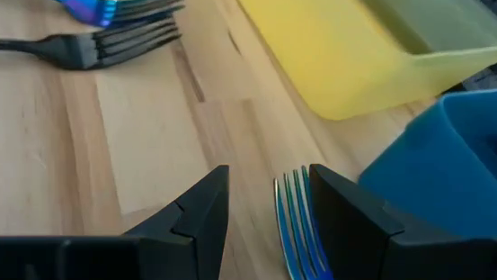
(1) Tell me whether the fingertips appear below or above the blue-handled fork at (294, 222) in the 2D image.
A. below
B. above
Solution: B
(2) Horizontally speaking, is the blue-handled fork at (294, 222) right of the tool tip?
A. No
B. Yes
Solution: B
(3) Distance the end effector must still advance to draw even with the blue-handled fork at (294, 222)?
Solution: 0.5 in.
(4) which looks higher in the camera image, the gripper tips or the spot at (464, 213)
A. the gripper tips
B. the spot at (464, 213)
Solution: A
